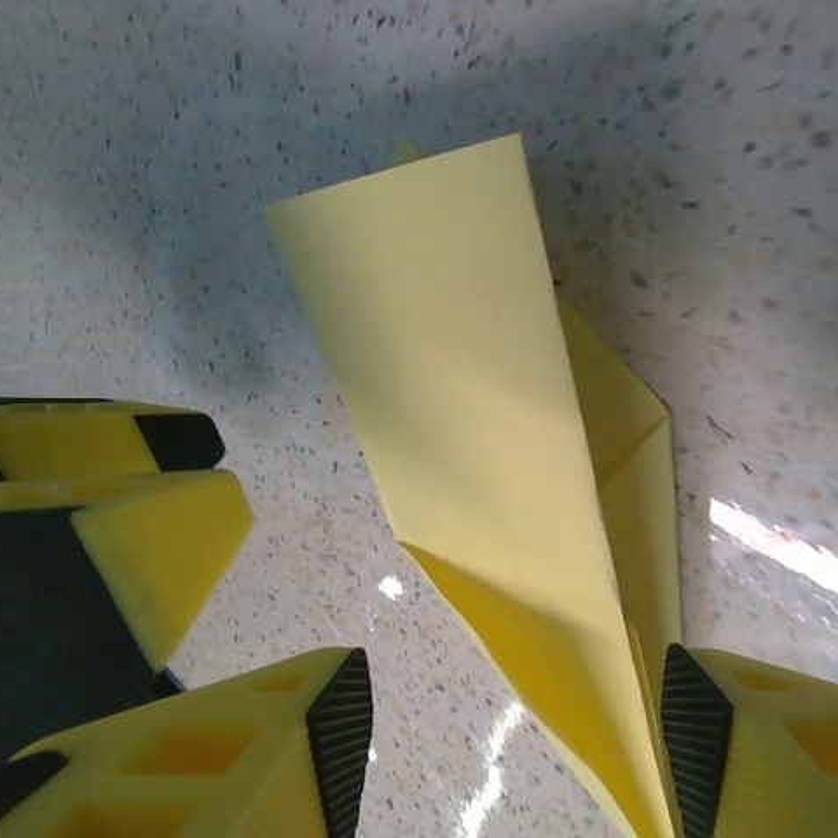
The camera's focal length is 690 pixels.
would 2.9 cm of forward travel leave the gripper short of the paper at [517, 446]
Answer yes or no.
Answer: yes
